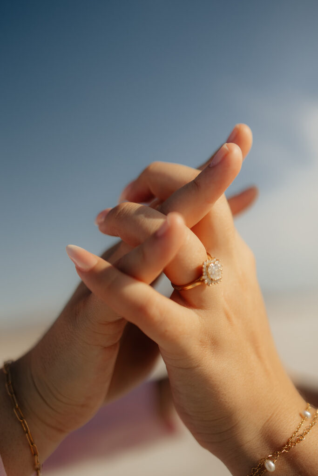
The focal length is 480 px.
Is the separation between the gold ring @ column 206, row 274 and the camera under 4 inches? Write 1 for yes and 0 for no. 0
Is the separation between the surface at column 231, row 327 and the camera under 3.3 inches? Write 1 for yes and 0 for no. 0
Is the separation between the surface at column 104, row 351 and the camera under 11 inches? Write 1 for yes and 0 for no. 1
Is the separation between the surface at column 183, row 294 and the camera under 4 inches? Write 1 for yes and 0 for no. 0
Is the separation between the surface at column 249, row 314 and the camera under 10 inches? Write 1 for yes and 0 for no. 1
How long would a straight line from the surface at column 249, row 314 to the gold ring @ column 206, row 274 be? About 1.3 inches
